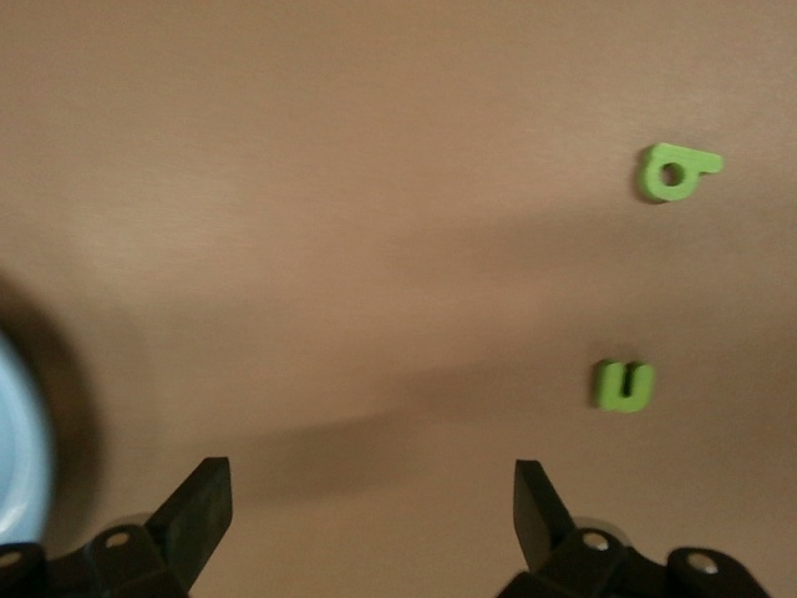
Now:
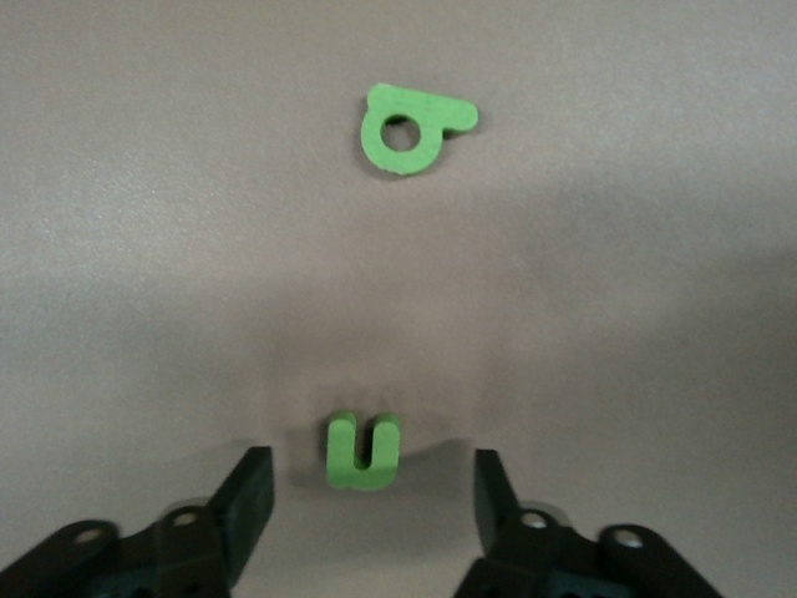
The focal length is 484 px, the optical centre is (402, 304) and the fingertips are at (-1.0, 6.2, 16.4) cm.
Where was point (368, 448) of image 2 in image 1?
[628, 383]
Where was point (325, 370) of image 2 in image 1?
[600, 331]
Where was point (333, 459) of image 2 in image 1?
[608, 389]
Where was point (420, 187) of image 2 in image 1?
[680, 209]
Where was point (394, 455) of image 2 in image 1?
[649, 388]
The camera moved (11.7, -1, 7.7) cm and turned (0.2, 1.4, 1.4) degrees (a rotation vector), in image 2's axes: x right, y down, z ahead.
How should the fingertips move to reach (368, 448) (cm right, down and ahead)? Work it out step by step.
In image 1: (628, 383)
Lens distortion: small
With the camera's turn undone = (628, 383) rotated by (-0.2, -1.4, -1.4) degrees = (616, 379)
Disparity in x = 616 − 368 = 248 px
Pixels from centre = 616 − 402 = 214 px
Depth = (focal length × move right − pixels from centre × move ahead) / disparity = (484 × 11.7 − 214 × 7.7) / 248 = (5662.8 − 1647.8) / 248 = 4015 / 248 = 16.2 cm
Right of the camera = (x − centre x) × depth / focal length = (368 − 402) × 16.2 / 484 = -1.1 cm
Down from the camera = (y − centre y) × depth / focal length = (448 − 304) × 16.2 / 484 = 4.8 cm
From the fingertips = (right, down, depth) − fingertips = (-1.1, 4.8, 16.2) − (-1.0, 6.2, 16.4) = (-0.1, -1.4, -0.2) cm
Between the fingers? maybe
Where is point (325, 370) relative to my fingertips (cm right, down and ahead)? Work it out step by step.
In image 1: (600, 331)
Lens distortion: small
With the camera's turn undone = (600, 331) rotated by (-0.2, -1.4, -1.4) degrees = (587, 328)
Disparity in x = 587 − 325 = 262 px
Pixels from centre = 587 − 402 = 185 px
Depth = (focal length × move right − pixels from centre × move ahead) / disparity = (484 × 11.7 − 185 × 7.7) / 262 = (5662.8 − 1424.5) / 262 = 4238.3 / 262 = 16.2 cm
Right of the camera = (x − centre x) × depth / focal length = (325 − 402) × 16.2 / 484 = -2.6 cm
Down from the camera = (y − centre y) × depth / focal length = (370 − 304) × 16.2 / 484 = 2.2 cm
From the fingertips = (right, down, depth) − fingertips = (-2.6, 2.2, 16.2) − (-1.0, 6.2, 16.4) = (-1.6, -4.0, -0.2) cm
Between the fingers? no
